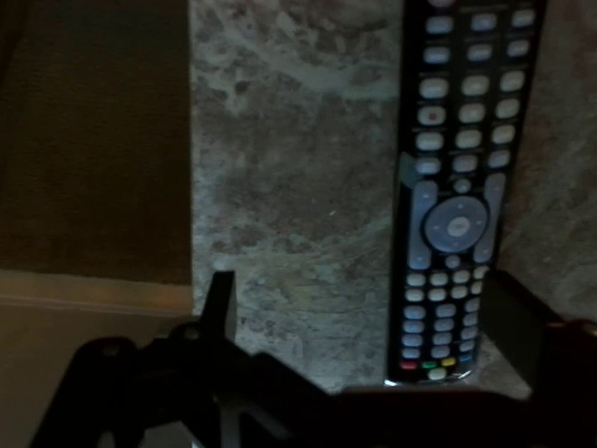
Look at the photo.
Depth-wise, the remote at (453, 218) or the surface at (221, 176): which comes first?
Answer: the remote at (453, 218)
From where this photo was taken, how far away is the surface at (132, 226) (mm)?
Answer: roughly 857 millimeters
290 millimeters: is the surface at (56, 76) farther than that from the camera?
Answer: yes
How far is the surface at (488, 361) from where the picture was taken (mm)?
Answer: roughly 266 millimeters
Which of the surface at (483, 150) and the surface at (174, 76) is at the greater distance from the camera?
Answer: the surface at (174, 76)
